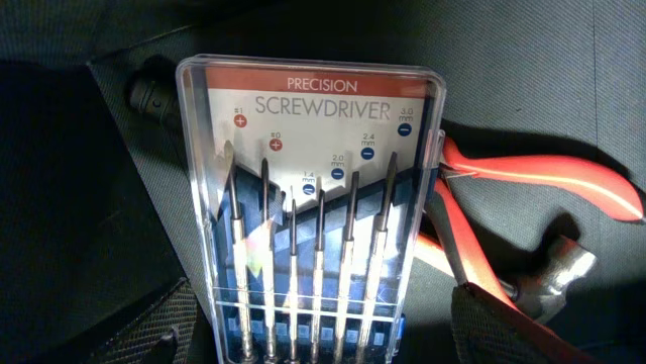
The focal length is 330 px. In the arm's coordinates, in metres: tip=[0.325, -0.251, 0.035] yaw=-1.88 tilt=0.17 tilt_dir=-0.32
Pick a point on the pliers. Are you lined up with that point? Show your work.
Pliers: pixel (570, 173)
Spot straight below the gripper: (322, 255)
Error right in the picture ≈ 0.086 m
Error up in the picture ≈ 0.032 m
Picture right, in the arm's axes = (cos(yaw), sin(yaw)) = (cos(-1.88), sin(-1.88)) = (-0.304, -0.953)
Picture up, in the arm's axes = (-sin(yaw), cos(yaw)) = (0.953, -0.304)
Move = error right * picture right + error up * picture up = 0.086 * (-0.304, -0.953) + 0.032 * (0.953, -0.304) = (0.004, -0.092) m
New position = tip + move = (0.325, -0.251) + (0.004, -0.092) = (0.329, -0.343) m
Distance to move = sqrt(0.004^2 + (-0.092)^2) = 0.092 m
Lined up (within 0.02 m)? 0.092 >= 0.02, so no
